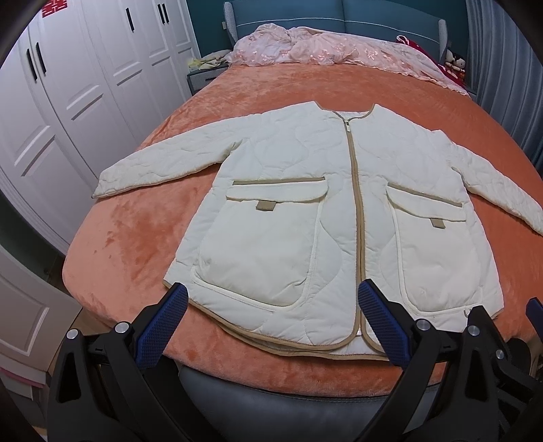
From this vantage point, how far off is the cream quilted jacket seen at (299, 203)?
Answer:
Approx. 11.8 inches.
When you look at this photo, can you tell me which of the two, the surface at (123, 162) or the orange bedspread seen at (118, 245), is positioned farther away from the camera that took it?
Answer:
The surface at (123, 162).
